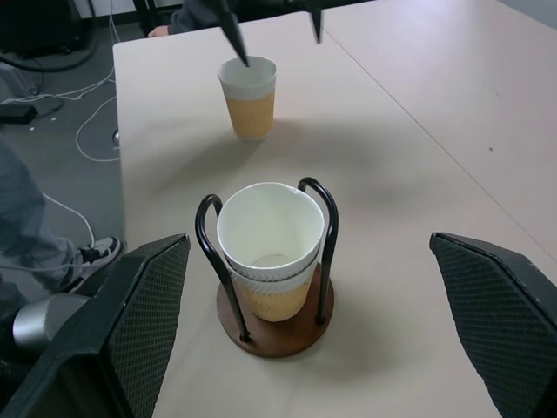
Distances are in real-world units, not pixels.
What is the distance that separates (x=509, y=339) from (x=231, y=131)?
440mm

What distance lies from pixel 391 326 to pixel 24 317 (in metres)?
0.410

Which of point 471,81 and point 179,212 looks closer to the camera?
point 179,212

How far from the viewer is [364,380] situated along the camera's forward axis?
266 mm

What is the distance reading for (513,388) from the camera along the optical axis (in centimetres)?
6.9

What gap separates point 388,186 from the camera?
396 millimetres

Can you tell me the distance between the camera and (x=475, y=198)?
38.2cm

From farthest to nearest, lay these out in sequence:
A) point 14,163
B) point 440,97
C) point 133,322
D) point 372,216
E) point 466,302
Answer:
1. point 14,163
2. point 440,97
3. point 372,216
4. point 466,302
5. point 133,322

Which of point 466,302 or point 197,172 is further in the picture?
point 197,172

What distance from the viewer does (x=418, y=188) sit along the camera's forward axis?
0.394 metres

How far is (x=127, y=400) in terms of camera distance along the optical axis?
0.205ft

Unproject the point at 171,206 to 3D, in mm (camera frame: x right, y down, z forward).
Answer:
(-118, -2, 392)

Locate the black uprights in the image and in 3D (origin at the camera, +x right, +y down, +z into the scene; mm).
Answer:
[327, 252], at (33, 27, 213)

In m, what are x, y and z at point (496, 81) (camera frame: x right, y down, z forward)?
(0.353, -0.202, 0.538)

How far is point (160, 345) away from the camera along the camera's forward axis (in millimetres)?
78

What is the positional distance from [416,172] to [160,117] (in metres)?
0.363

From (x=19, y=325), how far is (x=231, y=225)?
33.1cm

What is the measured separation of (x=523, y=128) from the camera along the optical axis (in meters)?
0.460
